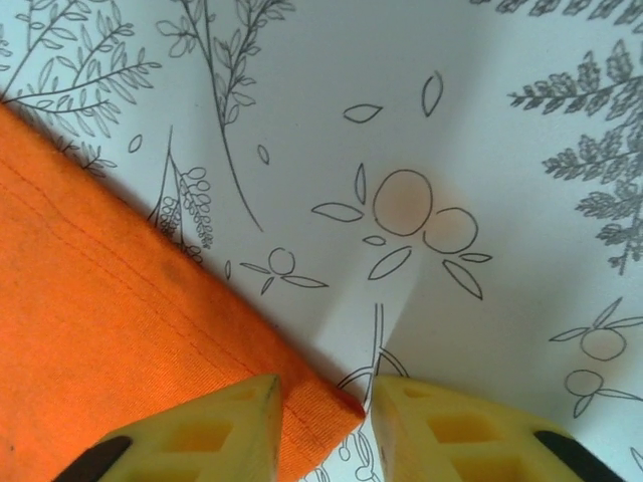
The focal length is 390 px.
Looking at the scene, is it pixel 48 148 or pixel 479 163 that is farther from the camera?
pixel 48 148

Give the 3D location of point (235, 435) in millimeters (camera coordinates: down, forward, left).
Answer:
(32, 64, 15)

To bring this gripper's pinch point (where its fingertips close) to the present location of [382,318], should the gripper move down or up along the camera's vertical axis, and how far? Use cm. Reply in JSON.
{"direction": "up", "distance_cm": 1.9}

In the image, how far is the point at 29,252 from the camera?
0.11 metres

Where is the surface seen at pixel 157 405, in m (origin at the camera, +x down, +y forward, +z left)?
(0.050, 0.118, 0.051)

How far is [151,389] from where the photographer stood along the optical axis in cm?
11.6

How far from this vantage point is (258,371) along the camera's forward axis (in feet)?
0.32

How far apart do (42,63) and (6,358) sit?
0.11 meters

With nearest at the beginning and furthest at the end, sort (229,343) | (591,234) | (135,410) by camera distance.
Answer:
(591,234) < (229,343) < (135,410)

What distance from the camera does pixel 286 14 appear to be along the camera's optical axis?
0.07 meters

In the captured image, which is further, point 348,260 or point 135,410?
point 135,410

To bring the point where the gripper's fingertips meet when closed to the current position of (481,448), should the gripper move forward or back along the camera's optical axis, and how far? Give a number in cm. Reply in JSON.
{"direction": "back", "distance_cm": 3.4}

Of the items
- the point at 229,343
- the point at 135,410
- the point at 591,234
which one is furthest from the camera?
the point at 135,410

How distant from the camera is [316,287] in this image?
0.282 ft

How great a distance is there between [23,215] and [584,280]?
0.13 metres

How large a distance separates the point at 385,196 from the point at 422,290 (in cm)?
2.0

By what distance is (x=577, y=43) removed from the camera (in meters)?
0.06

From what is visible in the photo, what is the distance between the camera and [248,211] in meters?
0.09

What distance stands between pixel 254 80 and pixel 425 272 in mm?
49

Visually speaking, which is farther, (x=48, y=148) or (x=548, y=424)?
(x=48, y=148)

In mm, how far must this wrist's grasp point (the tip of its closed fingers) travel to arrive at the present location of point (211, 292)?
37

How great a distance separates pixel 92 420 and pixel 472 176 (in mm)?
146

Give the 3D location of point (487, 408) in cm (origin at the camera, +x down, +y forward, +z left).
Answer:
(3.0, 7.1, -3.0)

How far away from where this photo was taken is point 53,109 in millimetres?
96

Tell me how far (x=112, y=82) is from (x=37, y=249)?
5.6cm

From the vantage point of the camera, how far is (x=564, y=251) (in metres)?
0.07

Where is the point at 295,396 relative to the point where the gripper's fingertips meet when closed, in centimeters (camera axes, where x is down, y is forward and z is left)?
(0.2, 0.1, 0.8)
